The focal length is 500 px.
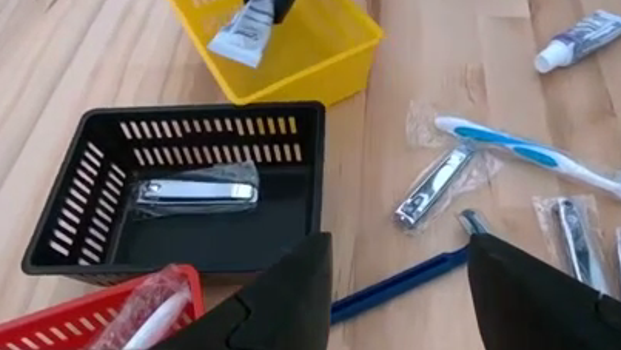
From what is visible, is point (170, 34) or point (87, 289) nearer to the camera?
point (87, 289)

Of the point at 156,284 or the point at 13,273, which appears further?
the point at 13,273

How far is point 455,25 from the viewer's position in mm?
411

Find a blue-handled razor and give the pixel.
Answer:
(399, 282)

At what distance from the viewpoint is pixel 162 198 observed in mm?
331

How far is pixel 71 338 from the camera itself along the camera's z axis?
0.839 ft

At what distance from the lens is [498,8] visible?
41.6cm

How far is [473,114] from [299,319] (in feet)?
1.024

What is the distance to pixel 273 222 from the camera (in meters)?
0.322

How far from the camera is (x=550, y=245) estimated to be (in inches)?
11.47

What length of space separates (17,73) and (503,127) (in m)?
0.394

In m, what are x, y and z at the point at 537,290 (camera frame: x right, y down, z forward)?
(0.035, 0.018, 0.073)

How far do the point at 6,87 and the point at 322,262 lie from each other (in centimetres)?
42.7

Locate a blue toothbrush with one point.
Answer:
[557, 161]

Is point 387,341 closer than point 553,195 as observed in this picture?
Yes

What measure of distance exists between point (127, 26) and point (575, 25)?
1.245 ft

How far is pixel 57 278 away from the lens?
1.056ft

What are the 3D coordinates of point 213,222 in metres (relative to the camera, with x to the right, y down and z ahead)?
(-0.061, 0.031, 0.328)

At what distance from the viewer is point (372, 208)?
1.053ft
